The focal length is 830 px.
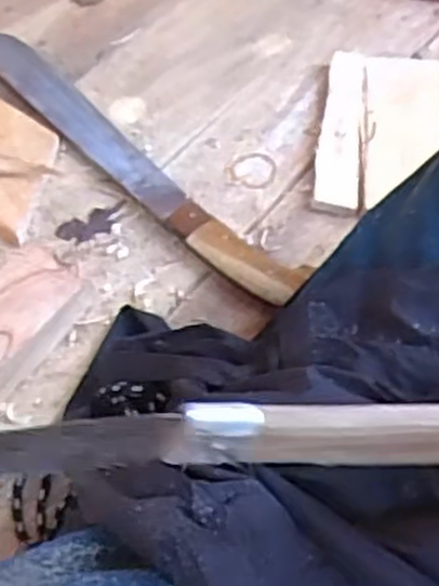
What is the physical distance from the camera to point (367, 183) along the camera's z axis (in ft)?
2.135

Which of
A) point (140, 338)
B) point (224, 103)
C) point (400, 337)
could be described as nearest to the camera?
point (400, 337)

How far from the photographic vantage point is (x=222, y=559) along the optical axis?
0.300 metres

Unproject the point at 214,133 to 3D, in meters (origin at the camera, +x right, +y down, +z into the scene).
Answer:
(-0.005, -0.132, 0.689)

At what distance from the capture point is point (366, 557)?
312 mm

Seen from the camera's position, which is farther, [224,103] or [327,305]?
[224,103]

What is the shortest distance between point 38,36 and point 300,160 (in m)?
0.276

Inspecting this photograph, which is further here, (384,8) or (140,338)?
(384,8)

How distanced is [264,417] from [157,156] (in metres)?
0.481

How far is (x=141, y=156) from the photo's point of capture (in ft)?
2.155

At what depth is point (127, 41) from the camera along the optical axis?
2.474ft

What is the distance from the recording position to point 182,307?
585 millimetres

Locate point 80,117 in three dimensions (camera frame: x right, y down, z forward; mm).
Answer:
(-115, -146, 679)

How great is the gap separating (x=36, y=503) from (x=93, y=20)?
18.85 inches

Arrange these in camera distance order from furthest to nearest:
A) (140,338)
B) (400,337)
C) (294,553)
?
(140,338) > (400,337) > (294,553)

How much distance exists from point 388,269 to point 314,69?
394 millimetres

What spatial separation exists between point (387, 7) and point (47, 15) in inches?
12.61

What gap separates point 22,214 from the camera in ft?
1.991

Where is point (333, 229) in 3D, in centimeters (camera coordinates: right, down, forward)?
(8.5, -4.8, 63.2)

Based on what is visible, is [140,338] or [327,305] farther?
[140,338]

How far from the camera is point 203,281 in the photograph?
593 millimetres

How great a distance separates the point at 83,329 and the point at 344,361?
0.242 m

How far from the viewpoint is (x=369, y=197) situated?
642 mm
